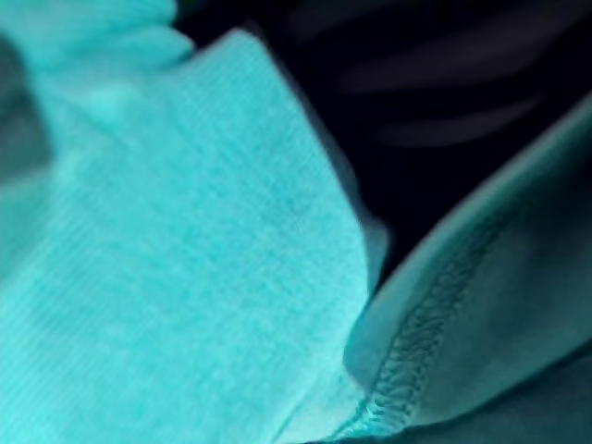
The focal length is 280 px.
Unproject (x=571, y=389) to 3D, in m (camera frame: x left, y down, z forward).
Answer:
(-0.064, 0.038, 0.066)

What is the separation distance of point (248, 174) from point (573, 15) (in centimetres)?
12.3

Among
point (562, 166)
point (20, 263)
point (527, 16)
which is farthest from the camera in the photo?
point (527, 16)

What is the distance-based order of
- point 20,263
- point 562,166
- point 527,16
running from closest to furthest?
point 20,263 → point 562,166 → point 527,16

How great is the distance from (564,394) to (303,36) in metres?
0.099

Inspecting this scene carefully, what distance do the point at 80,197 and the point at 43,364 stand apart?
2.1cm

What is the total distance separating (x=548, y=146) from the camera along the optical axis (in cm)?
5.6

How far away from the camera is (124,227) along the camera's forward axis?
0.039 metres

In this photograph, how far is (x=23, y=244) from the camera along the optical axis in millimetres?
34

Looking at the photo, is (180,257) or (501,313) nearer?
(180,257)

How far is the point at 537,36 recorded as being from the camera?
9.3cm

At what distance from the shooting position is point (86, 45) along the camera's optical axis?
38 mm

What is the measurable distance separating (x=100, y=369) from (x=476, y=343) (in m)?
0.073

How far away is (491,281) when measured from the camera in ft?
0.219

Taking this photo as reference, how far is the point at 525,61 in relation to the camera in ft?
0.320

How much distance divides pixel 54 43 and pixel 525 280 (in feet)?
0.313

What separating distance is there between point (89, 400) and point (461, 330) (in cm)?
7.2

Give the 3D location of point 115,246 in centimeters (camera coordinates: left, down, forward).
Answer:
(2.6, 0.2, 3.9)

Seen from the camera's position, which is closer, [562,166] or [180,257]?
[180,257]

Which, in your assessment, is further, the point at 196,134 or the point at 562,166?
the point at 562,166

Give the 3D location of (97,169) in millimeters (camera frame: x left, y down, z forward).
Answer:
(27, -8, 37)

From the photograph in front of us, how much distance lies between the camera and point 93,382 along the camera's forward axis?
0.037 metres

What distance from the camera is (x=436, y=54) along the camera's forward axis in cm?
7.0
